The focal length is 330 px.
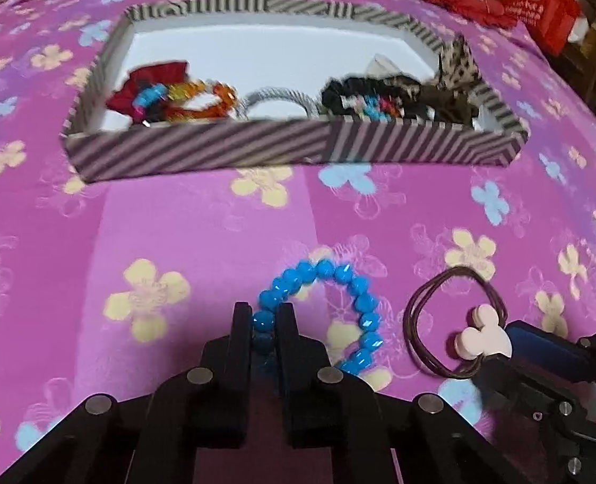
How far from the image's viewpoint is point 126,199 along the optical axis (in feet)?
0.531

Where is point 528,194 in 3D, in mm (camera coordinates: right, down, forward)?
(198, -39, 227)

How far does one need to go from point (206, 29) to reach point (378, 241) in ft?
0.910

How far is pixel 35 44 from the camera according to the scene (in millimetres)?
260

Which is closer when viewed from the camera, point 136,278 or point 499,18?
point 136,278

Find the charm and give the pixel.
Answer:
[480, 333]

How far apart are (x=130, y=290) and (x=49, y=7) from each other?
618mm

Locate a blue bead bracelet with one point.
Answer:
(321, 309)

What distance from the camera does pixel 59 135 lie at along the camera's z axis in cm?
18.1

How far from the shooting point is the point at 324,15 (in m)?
0.302

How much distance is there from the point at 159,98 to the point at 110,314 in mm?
130

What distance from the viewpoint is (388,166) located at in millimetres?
208

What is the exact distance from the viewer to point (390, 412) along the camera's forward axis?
0.073 metres

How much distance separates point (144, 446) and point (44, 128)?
245 millimetres

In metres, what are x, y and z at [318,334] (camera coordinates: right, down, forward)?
(0.009, 0.041, 0.142)

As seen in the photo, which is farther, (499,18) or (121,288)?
(499,18)

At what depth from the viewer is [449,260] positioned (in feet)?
0.575

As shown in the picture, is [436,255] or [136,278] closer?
[136,278]

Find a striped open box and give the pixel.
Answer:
(212, 152)

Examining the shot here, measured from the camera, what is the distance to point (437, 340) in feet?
0.485
